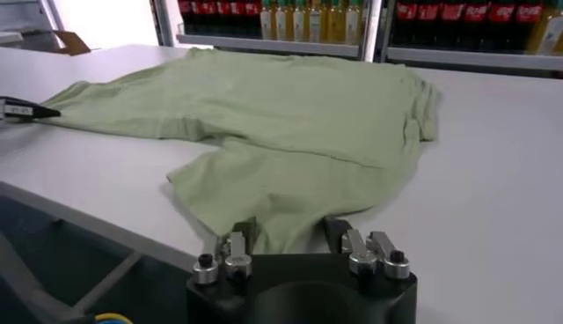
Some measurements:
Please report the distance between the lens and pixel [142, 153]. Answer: around 30.8 cm
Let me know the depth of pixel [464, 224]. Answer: around 21.7 cm
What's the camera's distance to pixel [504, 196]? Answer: around 24.0 cm
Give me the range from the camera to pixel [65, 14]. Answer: around 251.8 cm
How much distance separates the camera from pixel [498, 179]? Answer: around 25.8 cm
